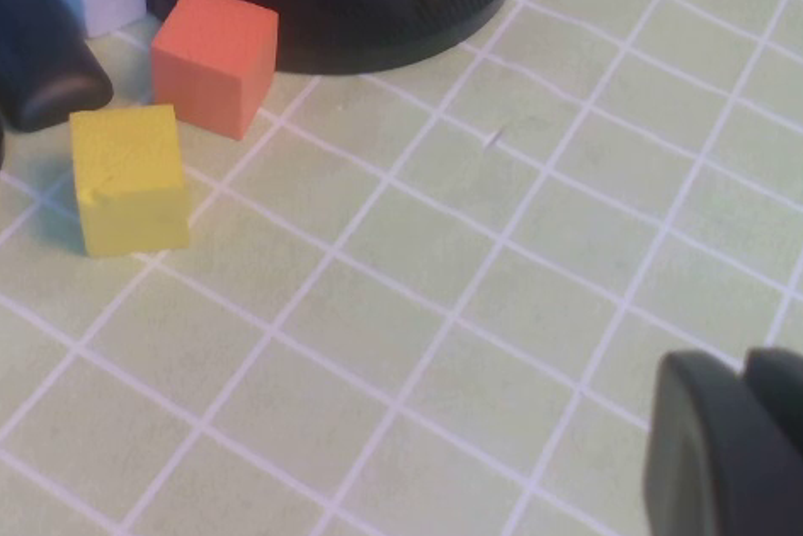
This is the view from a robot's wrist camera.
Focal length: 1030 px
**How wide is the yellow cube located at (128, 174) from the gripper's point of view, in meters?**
~0.035 meters

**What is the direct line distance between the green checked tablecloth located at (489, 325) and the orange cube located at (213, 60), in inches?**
~5.4 inches

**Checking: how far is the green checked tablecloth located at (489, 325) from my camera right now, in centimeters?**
~36.0 centimeters

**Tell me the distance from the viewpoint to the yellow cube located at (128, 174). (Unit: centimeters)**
~33.8 centimeters

